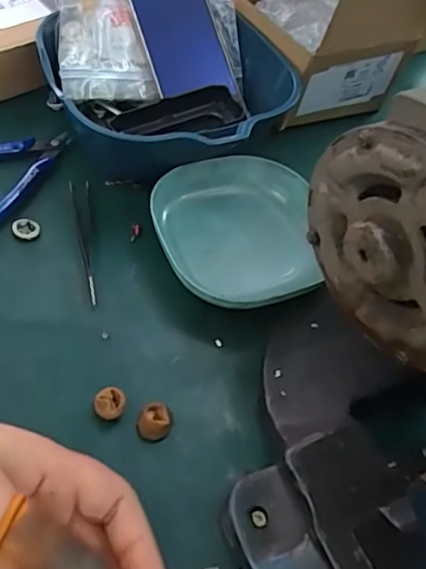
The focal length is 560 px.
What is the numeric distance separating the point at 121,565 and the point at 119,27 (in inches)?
16.19

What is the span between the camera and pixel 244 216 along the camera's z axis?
1.525ft

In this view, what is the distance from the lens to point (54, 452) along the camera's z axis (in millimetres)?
262

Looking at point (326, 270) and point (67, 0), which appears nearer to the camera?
point (326, 270)

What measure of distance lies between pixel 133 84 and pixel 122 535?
36.0 centimetres

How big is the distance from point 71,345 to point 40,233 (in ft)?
0.32

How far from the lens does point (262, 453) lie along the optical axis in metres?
0.37

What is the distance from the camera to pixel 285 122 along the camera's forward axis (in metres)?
0.52

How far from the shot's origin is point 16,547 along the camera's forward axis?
8.83 inches

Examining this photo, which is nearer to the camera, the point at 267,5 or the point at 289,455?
the point at 289,455

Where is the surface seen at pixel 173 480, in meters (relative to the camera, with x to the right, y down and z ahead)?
(-0.026, 0.108, 0.350)

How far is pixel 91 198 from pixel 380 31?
0.28 m

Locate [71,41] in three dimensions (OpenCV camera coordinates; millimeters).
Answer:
(-125, -220, 468)

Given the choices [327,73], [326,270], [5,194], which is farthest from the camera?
[327,73]

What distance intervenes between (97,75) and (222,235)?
177 mm

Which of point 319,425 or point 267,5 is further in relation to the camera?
point 267,5

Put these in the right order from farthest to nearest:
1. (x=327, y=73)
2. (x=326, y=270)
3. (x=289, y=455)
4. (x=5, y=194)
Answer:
(x=327, y=73) > (x=5, y=194) > (x=326, y=270) > (x=289, y=455)

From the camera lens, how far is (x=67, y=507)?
26.2 centimetres

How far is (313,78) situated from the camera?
0.49 m

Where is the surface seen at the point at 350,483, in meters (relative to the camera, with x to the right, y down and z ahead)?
(0.066, 0.098, 0.334)

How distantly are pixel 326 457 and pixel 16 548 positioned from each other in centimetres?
17.6

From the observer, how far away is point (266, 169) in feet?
1.54

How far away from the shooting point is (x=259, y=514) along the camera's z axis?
329mm
